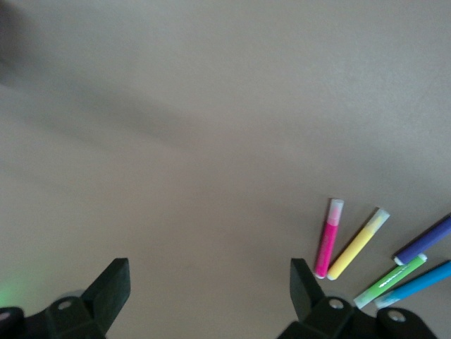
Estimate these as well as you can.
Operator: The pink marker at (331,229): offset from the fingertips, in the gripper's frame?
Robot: right: 15.3 centimeters, down: 3.4 centimeters, forward: 20.8 centimeters
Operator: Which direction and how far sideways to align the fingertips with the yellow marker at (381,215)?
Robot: right: 21.8 centimeters
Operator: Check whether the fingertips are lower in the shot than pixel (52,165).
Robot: yes
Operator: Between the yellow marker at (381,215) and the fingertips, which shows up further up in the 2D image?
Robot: the yellow marker at (381,215)
